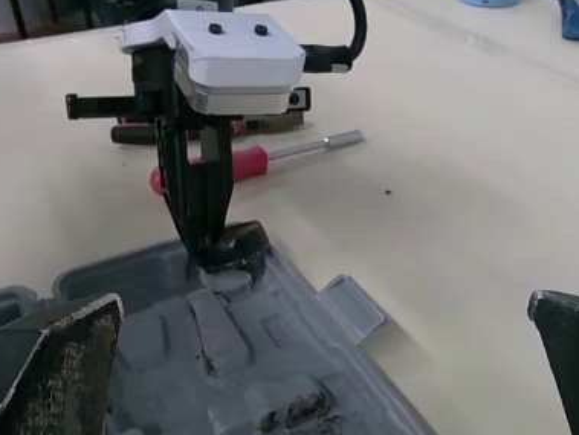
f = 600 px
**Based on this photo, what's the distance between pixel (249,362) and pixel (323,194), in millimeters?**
162 mm

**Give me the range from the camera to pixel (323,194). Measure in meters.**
0.409 m

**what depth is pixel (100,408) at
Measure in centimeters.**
8.7 cm

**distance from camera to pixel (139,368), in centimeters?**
27.7 cm

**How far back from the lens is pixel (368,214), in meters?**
0.389 m

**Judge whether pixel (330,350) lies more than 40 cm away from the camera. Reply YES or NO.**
NO

